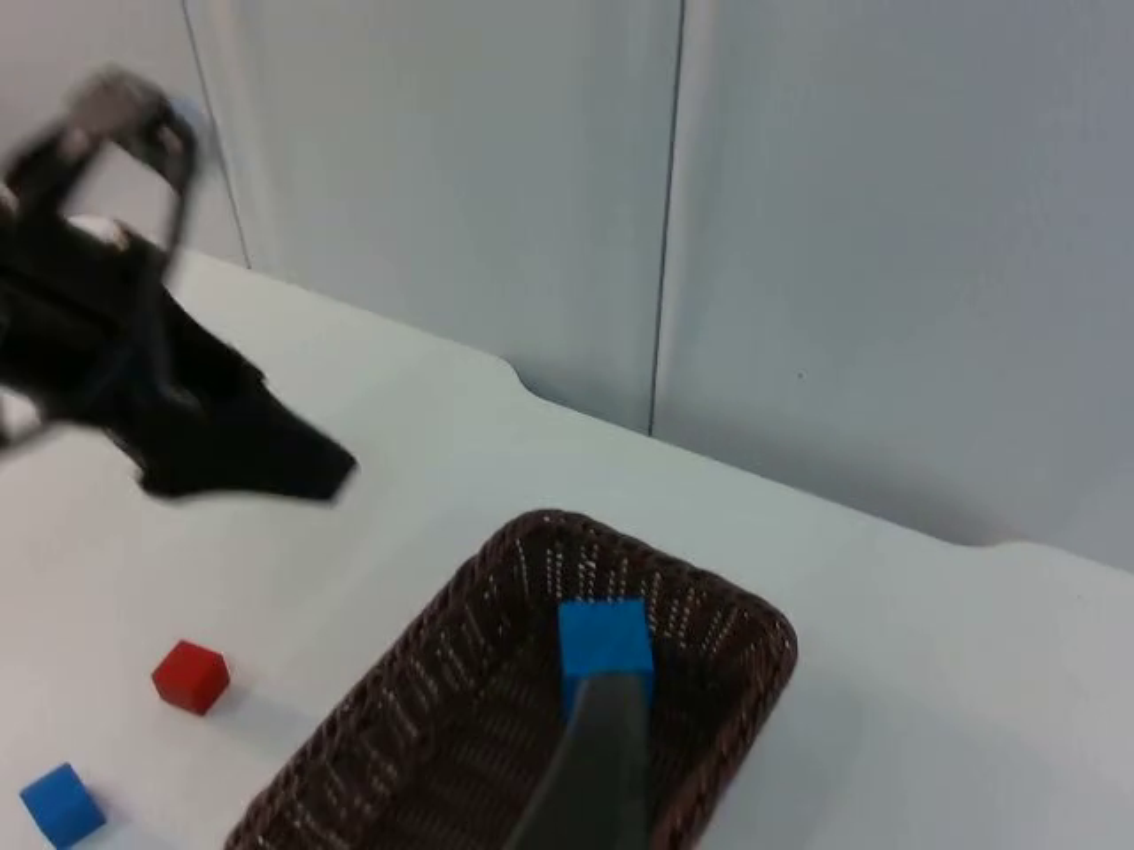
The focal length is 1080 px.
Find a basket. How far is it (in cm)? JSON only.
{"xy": [431, 757], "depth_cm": 61.7}
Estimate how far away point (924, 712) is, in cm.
65.1
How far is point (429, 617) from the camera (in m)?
0.614
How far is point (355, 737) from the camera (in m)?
0.571
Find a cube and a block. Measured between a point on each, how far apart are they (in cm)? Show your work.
Cube: at (605, 636), depth ≈ 60.5 cm
Block: at (190, 677), depth ≈ 63.7 cm
Gap across the image ≈ 24.3 cm
Depth gap = 63.7 − 60.5 = 3.2 cm
Total distance = √(gap across the image² + depth gap²) = √(24.3² + 3.2²) = 24.5 cm
